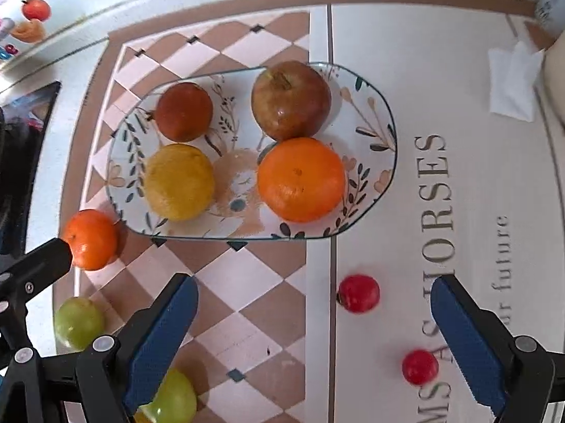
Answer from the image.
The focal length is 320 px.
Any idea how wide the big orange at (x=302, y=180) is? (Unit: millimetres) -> 61 millimetres or so.
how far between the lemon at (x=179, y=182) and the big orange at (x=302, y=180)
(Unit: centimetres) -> roughly 9.4 centimetres
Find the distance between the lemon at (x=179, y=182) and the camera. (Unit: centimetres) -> 22.6 centimetres or so.
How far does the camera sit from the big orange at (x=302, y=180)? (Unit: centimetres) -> Roughly 21.5 centimetres from the viewpoint.
